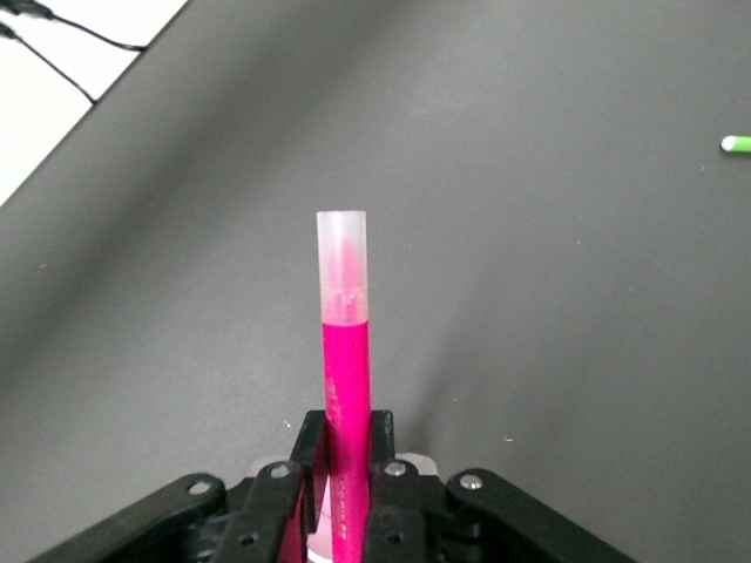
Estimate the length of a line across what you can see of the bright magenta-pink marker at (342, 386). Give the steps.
Physical size ≈ 1.4 cm
Edge pixels: (325, 387), (368, 386)
Size in the image = √((368 - 325)² + (387 - 386)²) = 43 px
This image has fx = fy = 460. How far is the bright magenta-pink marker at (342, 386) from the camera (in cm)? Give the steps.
Depth = focal length × physical size / size in the image = 460 × 1.4 / 43 = 15.0 cm
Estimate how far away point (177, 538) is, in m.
0.101
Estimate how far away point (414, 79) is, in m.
0.514
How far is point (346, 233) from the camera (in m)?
0.137
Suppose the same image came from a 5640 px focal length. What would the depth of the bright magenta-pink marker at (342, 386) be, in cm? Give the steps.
Depth = focal length × physical size / size in the image = 5640 × 1.4 / 43 = 183.6 cm
